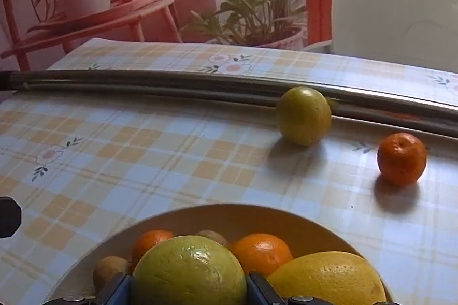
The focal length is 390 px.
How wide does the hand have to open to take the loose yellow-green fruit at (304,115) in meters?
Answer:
about 0.046 m
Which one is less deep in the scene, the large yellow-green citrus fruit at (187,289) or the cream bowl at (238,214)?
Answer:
the large yellow-green citrus fruit
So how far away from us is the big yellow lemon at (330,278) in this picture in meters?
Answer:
about 0.159 m
